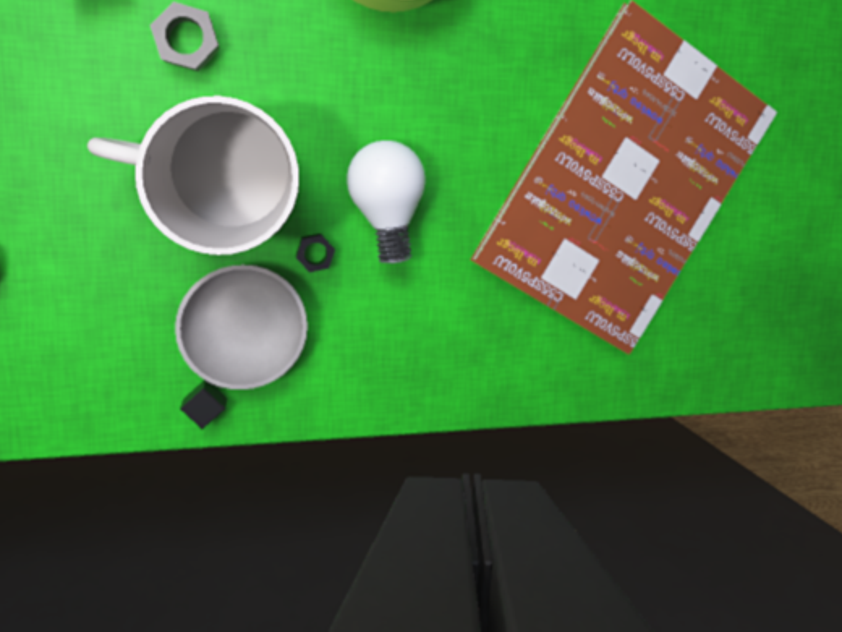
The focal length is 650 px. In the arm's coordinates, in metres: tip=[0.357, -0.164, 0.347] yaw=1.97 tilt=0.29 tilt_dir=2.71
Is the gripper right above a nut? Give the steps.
Nut: pixel (323, 261)
Where the gripper would land: (312, 220)
Error right in the image ≈ 0.008 m
Error up in the image ≈ -0.029 m
Image right, in the arm's axes = (cos(yaw), sin(yaw)) = (cos(1.97), sin(1.97)) = (-0.389, 0.921)
Image up, in the arm's axes = (-sin(yaw), cos(yaw)) = (-0.921, -0.389)
Move = error right × image right + error up × image up = 0.008 × (-0.389, 0.921) + (-0.029) × (-0.921, -0.389) = (0.024, 0.019) m
New position = tip + move = (0.357, -0.164) + (0.024, 0.019) = (0.381, -0.145) m
Length of the move = √(0.024² + 0.019²) = 0.031 m
Lined up (within 0.02 m)? 0.031 ≥ 0.02, so no
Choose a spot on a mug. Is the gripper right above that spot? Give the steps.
Mug: pixel (212, 174)
Where the gripper would land: (312, 220)
Error right in the image ≈ -0.072 m
Error up in the image ≈ 0.033 m
Image right, in the arm's axes = (cos(yaw), sin(yaw)) = (cos(1.97), sin(1.97)) = (-0.389, 0.921)
Image up, in the arm's axes = (-sin(yaw), cos(yaw)) = (-0.921, -0.389)
Move = error right × image right + error up × image up = -0.072 × (-0.389, 0.921) + 0.033 × (-0.921, -0.389) = (-0.002, -0.079) m
New position = tip + move = (0.357, -0.164) + (-0.002, -0.079) = (0.355, -0.243) m
Length of the move = √((-0.002)² + (-0.079)²) = 0.079 m
Lined up (within 0.02 m)? 0.079 ≥ 0.02, so no
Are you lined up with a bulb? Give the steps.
Bulb: pixel (387, 193)
Where the gripper would land: (312, 220)
Error right in the image ≈ 0.048 m
Error up in the image ≈ 0.025 m
Image right, in the arm's axes = (cos(yaw), sin(yaw)) = (cos(1.97), sin(1.97)) = (-0.389, 0.921)
Image up, in the arm's axes = (-sin(yaw), cos(yaw)) = (-0.921, -0.389)
Move = error right × image right + error up × image up = 0.048 × (-0.389, 0.921) + 0.025 × (-0.921, -0.389) = (-0.042, 0.034) m
New position = tip + move = (0.357, -0.164) + (-0.042, 0.034) = (0.315, -0.130) m
Length of the move = √((-0.042)² + 0.034²) = 0.054 m
Lined up (within 0.02 m)? 0.054 ≥ 0.02, so no
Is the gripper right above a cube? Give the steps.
Cube: pixel (203, 404)
Where the gripper would land: (312, 220)
Error right in the image ≈ -0.078 m
Error up in the image ≈ -0.132 m
Image right, in the arm's axes = (cos(yaw), sin(yaw)) = (cos(1.97), sin(1.97)) = (-0.389, 0.921)
Image up, in the arm's axes = (-sin(yaw), cos(yaw)) = (-0.921, -0.389)
Move = error right × image right + error up × image up = -0.078 × (-0.389, 0.921) + (-0.132) × (-0.921, -0.389) = (0.152, -0.020) m
New position = tip + move = (0.357, -0.164) + (0.152, -0.020) = (0.509, -0.184) m
Length of the move = √(0.152² + (-0.020)²) = 0.153 m
Lined up (within 0.02 m)? 0.153 ≥ 0.02, so no
